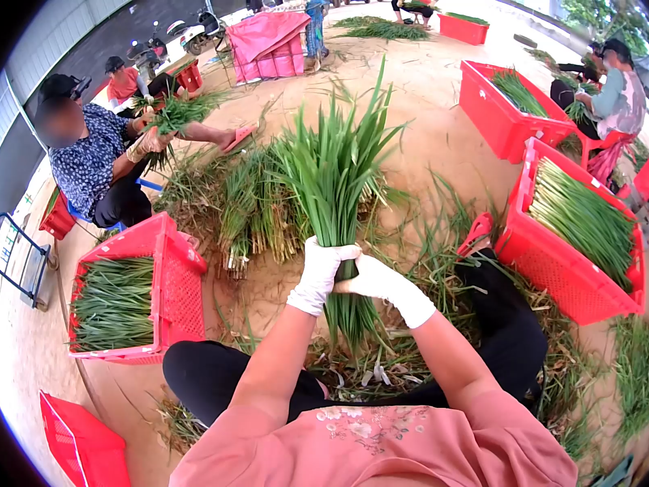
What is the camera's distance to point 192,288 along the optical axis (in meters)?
0.788

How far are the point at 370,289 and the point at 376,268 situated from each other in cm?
4.1

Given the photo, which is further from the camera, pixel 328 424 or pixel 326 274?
pixel 326 274

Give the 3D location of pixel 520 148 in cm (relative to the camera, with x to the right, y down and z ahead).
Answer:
(89.1, -44.0, 82.0)

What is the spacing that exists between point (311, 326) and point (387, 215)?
1.946 feet

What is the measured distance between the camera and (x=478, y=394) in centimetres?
24.1

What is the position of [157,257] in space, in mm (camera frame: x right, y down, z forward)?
(-465, 40, 581)

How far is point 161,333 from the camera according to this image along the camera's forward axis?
48.3 cm

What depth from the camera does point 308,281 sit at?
391mm

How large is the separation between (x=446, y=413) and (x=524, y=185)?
61.0 cm

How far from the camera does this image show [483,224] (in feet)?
2.343

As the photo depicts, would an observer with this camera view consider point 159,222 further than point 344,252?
Yes

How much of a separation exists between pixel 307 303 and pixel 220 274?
61.7 cm

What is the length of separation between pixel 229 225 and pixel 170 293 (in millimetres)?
332

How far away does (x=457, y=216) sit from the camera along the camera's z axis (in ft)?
2.729

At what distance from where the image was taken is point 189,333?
2.206 ft

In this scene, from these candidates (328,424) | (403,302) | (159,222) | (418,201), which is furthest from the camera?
(418,201)

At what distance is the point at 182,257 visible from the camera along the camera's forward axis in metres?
0.752

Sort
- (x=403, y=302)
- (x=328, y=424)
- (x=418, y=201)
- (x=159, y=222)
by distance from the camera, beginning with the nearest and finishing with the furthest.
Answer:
1. (x=328, y=424)
2. (x=403, y=302)
3. (x=159, y=222)
4. (x=418, y=201)

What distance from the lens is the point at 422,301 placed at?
367mm

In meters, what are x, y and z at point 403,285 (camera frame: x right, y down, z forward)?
(0.128, 0.069, 0.388)

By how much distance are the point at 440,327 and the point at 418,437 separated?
17.4 cm
